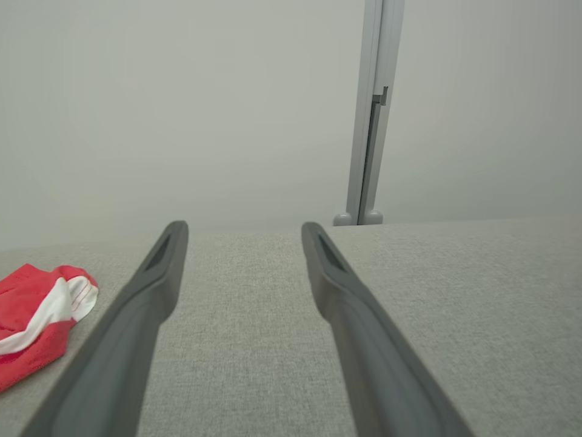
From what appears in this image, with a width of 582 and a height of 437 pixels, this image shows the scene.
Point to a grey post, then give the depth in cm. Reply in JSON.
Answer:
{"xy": [373, 122], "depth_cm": 61.8}

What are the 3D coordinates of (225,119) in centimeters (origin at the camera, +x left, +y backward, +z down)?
(12.7, -56.0, -19.2)

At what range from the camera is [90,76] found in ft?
1.616

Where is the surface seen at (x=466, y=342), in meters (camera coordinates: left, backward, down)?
(-0.119, -0.216, 0.084)

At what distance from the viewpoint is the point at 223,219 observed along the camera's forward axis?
0.657m

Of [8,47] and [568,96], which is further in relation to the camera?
[568,96]

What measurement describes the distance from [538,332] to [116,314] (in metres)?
0.274

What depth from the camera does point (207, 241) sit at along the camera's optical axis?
1.134 feet

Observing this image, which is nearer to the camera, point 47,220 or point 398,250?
point 398,250

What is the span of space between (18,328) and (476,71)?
0.758m

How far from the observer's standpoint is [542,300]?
25.5 centimetres

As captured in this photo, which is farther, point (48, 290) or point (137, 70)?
point (137, 70)

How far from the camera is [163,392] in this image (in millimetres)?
173

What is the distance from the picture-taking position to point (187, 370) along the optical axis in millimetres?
188

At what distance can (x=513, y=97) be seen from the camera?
0.613m

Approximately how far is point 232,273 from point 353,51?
0.468m

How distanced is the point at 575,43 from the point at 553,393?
2.298 ft

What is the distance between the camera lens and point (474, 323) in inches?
9.11
